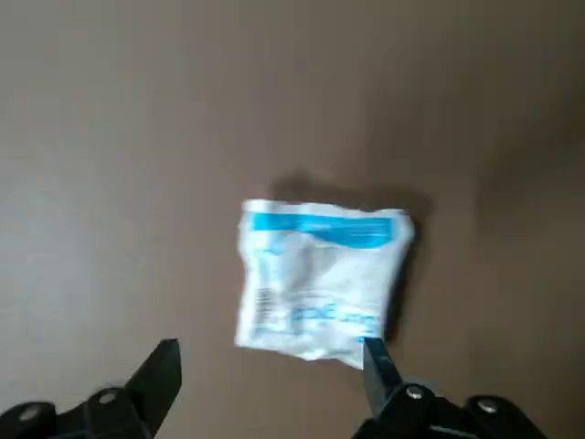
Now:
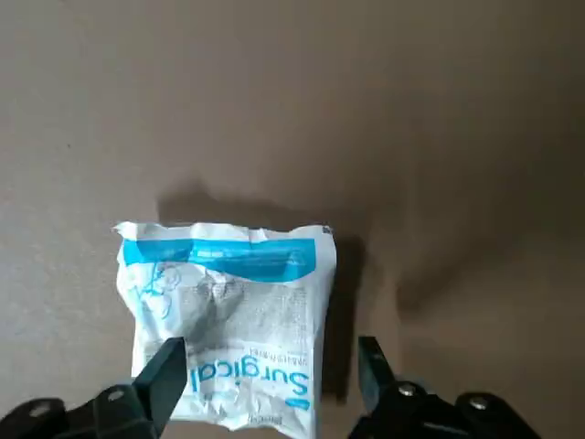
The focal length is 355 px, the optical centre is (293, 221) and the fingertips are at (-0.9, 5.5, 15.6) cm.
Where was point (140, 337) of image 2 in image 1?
[255, 285]
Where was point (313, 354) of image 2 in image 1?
[384, 303]
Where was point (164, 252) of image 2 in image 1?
[282, 223]
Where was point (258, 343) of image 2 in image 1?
[341, 293]
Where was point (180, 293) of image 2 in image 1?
[288, 253]
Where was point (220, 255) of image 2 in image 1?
[322, 227]
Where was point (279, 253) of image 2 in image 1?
[366, 227]
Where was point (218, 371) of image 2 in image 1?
[306, 314]
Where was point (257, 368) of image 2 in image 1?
[337, 313]
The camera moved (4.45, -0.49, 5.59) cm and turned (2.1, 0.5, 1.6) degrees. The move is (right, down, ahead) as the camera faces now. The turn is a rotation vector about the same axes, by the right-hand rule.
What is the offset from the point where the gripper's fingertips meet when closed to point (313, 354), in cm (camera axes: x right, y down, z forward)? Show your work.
In image 1: (384, 303)
Lens distortion: small
Without the rotation = (384, 303) rotated by (-2.1, -0.5, -1.6) degrees = (384, 314)
Disparity in x = 384 - 313 = 71 px
Pixels from centre = 384 - 293 = 91 px
Depth = (focal length * move right - pixels from centre * move ahead) / disparity = (355 * 4.45 - 91 * 5.59) / 71 = (1579.75 - 508.69) / 71 = 1071.06 / 71 = 15.1 cm
Right of the camera = (x - centre x) * depth / focal length = (313 - 293) * 15.1 / 355 = 0.9 cm
Down from the camera = (y - centre y) * depth / focal length = (354 - 221) * 15.1 / 355 = 5.7 cm
From the fingertips = (right, down, depth) - fingertips = (0.9, 5.7, 15.1) - (-0.9, 5.5, 15.6) = (1.8, 0.2, -0.5) cm
Would the fingertips close on that exact spot? yes
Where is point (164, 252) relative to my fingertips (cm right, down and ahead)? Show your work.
In image 1: (282, 223)
Lens distortion: small
Without the rotation = (282, 223) rotated by (-2.1, -0.5, -1.6) degrees = (279, 236)
Disparity in x = 279 - 164 = 115 px
Pixels from centre = 279 - 293 = -14 px
Depth = (focal length * move right - pixels from centre * move ahead) / disparity = (355 * 4.45 - (-14) * 5.59) / 115 = (1579.75 - (-78.26)) / 115 = 1658.01 / 115 = 14.4 cm
Right of the camera = (x - centre x) * depth / focal length = (164 - 293) * 14.4 / 355 = -5.2 cm
Down from the camera = (y - centre y) * depth / focal length = (252 - 221) * 14.4 / 355 = 1.3 cm
From the fingertips = (right, down, depth) - fingertips = (-5.2, 1.3, 14.4) - (-0.9, 5.5, 15.6) = (-4.3, -4.2, -1.2) cm
Would the fingertips close on that exact spot? no
